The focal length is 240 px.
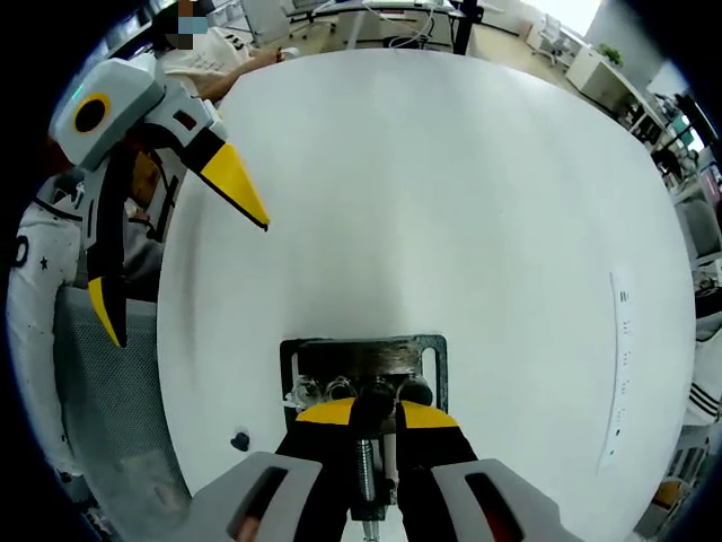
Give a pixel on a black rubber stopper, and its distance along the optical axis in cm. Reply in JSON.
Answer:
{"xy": [373, 399], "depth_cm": 11.8}

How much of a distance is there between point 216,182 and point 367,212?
0.473ft

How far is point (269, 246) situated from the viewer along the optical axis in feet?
0.694

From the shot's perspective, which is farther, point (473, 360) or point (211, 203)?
point (211, 203)

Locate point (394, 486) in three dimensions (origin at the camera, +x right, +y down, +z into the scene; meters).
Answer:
(0.019, 0.163, 0.144)

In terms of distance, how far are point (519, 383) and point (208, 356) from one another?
306 millimetres

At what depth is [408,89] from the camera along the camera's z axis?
252 millimetres

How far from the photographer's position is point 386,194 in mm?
218

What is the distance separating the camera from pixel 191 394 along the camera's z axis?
0.609 feet

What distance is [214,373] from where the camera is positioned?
190 millimetres

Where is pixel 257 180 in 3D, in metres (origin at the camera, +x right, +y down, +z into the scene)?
(-0.127, -0.118, 0.228)

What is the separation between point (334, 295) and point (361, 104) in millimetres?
249

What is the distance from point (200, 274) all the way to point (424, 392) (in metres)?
0.242

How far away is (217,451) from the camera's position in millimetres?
173

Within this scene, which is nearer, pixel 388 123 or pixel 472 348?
pixel 472 348

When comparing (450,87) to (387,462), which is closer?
(387,462)

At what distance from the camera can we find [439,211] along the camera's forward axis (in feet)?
0.698

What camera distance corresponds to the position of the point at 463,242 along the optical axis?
0.206 m
